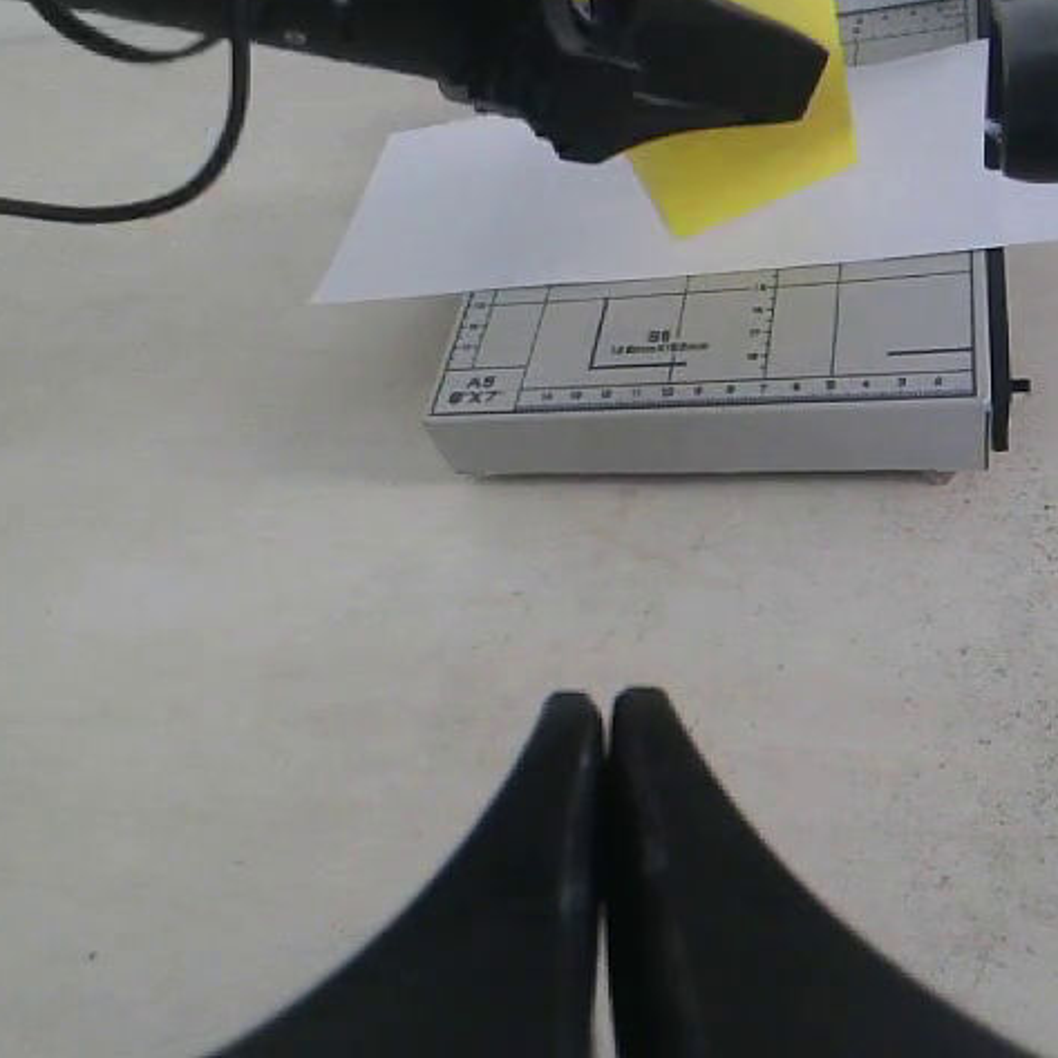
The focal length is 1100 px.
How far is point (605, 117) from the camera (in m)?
0.289
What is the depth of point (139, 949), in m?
0.318
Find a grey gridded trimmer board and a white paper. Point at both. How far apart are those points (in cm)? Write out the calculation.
Grey gridded trimmer board: at (842, 365), depth ≈ 33.1 cm
White paper: at (473, 206), depth ≈ 42.9 cm
Difference in the image plane ≈ 14.2 cm
Depth difference = 42.9 − 33.1 = 9.8 cm
Distance = √(difference in the image plane² + depth difference²) = √(14.2² + 9.8²) = 17.3 cm
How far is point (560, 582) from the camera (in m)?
0.357
